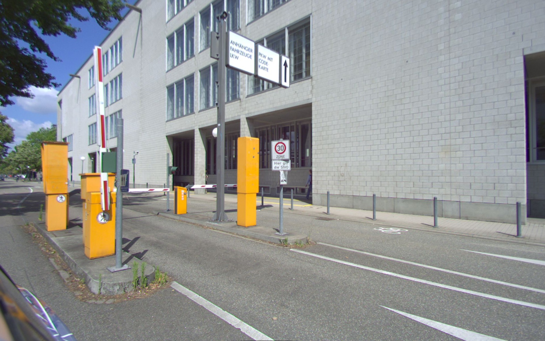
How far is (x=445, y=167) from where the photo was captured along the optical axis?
9429 millimetres

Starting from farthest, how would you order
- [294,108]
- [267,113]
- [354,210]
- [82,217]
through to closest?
[267,113], [294,108], [354,210], [82,217]

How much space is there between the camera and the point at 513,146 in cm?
822

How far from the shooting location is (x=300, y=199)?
15.1 metres

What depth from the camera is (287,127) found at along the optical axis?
19.8m

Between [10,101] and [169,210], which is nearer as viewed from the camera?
[169,210]

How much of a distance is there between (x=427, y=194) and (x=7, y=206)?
1702 cm

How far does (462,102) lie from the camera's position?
30.0 feet

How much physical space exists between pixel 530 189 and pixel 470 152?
5.71ft

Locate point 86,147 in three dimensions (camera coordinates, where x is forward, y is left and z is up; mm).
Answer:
(44538, 28656, 3445)

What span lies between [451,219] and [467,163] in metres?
1.86

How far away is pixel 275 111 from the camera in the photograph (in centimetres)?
1583

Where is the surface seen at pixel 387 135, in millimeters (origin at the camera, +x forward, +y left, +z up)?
(10853, -4549, 1277)

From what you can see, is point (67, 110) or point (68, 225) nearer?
point (68, 225)

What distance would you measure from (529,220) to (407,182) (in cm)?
340

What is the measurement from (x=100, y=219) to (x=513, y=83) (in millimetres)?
12714

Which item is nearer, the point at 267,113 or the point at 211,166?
the point at 267,113

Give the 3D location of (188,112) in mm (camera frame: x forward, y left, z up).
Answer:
(21902, 6192, 4249)

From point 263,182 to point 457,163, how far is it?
12.1 meters

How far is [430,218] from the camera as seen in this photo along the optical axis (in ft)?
29.3

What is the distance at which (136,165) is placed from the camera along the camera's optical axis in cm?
2924

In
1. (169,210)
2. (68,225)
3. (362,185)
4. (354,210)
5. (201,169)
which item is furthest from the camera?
(201,169)

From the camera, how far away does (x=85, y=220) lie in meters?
8.45
